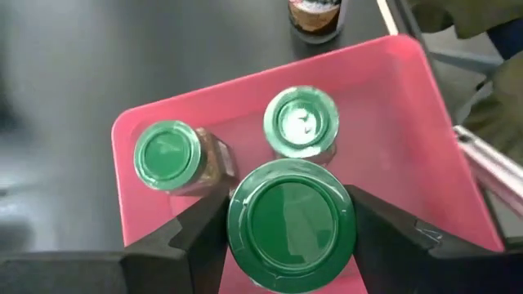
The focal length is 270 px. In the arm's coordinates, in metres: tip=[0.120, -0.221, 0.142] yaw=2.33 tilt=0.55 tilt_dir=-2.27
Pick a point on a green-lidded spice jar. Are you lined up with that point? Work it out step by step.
Green-lidded spice jar: at (290, 216)
Spot straight below the gripper: (288, 195)
Error right in the image ≈ 0.001 m
Error up in the image ≈ -0.008 m
Image right, in the arm's axes = (cos(yaw), sin(yaw)) = (cos(2.33), sin(2.33)) = (-0.688, 0.725)
Image up, in the arm's axes = (-sin(yaw), cos(yaw)) = (-0.725, -0.688)
Move = error right × image right + error up × image up = 0.001 × (-0.688, 0.725) + (-0.008) × (-0.725, -0.688) = (0.005, 0.006) m
Goal = tip + move = (0.120, -0.221) + (0.005, 0.006) = (0.125, -0.215) m
Length of the move = √(0.005² + 0.006²) = 0.008 m
Lined up (within 0.02 m)? 0.008 < 0.02, so yes
